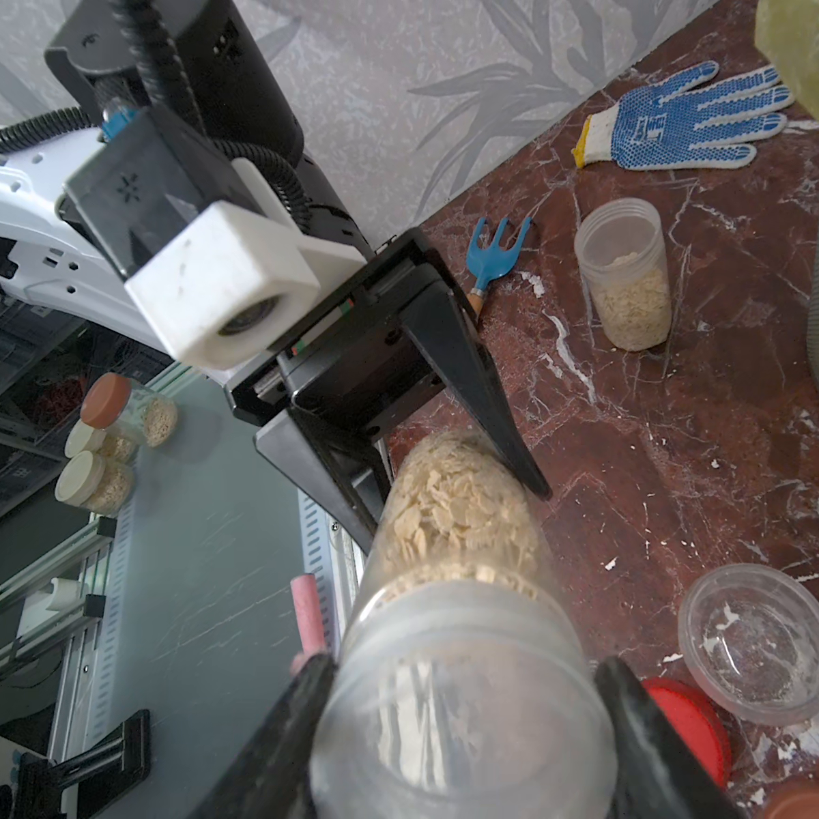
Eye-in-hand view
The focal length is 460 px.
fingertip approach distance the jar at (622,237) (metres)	0.327
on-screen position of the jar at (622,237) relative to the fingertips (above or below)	above
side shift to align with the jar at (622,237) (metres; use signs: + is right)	0.127
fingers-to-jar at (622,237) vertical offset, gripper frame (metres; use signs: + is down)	-0.041
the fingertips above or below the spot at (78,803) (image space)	above
